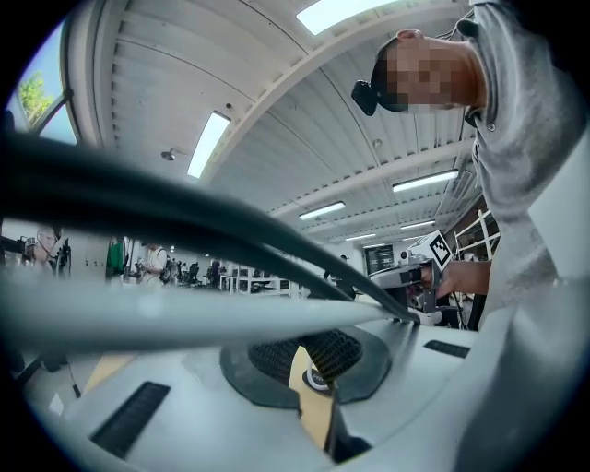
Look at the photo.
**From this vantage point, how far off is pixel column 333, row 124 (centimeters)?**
Roughly 142 centimeters.

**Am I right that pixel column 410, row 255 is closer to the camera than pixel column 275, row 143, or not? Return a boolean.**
True

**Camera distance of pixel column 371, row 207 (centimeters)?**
I'd estimate 368 centimeters.

